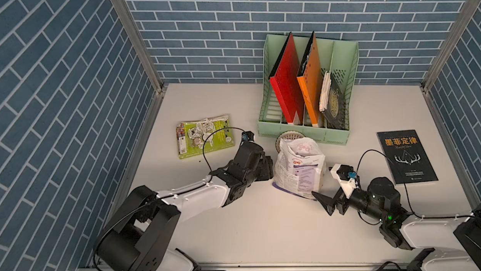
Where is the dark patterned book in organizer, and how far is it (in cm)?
(336, 116), 99.5 cm
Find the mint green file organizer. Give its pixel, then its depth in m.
(341, 56), 1.050 m
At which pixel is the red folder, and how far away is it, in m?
(286, 84), 0.864 m
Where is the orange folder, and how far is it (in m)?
(311, 82), 0.935 m
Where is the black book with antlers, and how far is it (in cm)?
(408, 162), 98.5 cm
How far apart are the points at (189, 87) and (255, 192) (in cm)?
57.6
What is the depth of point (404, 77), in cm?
125.7
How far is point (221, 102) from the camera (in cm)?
117.3
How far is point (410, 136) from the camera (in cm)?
105.8
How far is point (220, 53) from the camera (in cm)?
114.5
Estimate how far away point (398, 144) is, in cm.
103.2
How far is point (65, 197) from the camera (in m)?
0.732
